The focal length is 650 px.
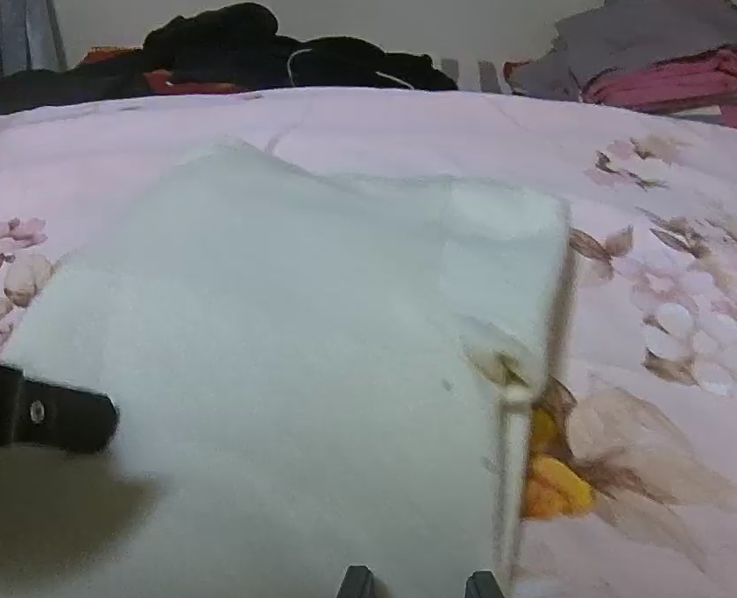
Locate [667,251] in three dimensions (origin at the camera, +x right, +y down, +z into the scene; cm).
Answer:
(16.4, -3.1, 33.7)

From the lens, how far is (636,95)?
1252 millimetres

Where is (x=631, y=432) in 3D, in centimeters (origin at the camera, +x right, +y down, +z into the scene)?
(9.8, 4.8, 22.6)

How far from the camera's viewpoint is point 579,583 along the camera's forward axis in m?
0.170

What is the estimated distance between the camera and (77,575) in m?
0.140

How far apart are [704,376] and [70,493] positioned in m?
0.245

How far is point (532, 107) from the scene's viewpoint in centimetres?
51.3

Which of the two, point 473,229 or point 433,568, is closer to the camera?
point 433,568

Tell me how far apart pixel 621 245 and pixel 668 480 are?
17.1 cm

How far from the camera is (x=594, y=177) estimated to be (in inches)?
16.36

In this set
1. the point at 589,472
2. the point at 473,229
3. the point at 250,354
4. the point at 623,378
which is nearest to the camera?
the point at 250,354

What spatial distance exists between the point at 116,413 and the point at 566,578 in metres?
0.138

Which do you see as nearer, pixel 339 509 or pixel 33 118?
pixel 339 509

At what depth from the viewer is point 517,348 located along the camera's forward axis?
0.182 m

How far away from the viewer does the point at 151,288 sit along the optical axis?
0.233 metres

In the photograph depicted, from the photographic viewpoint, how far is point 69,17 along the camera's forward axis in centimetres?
192.4

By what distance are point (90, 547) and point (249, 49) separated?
1.455 metres

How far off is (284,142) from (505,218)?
202 millimetres

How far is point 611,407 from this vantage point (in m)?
0.239

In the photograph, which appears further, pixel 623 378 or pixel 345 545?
pixel 623 378

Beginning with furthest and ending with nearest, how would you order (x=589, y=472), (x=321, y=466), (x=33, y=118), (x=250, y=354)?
(x=33, y=118)
(x=589, y=472)
(x=250, y=354)
(x=321, y=466)

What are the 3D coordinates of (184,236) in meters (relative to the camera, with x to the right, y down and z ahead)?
(-0.075, -0.027, 0.261)

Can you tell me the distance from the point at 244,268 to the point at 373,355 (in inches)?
2.99
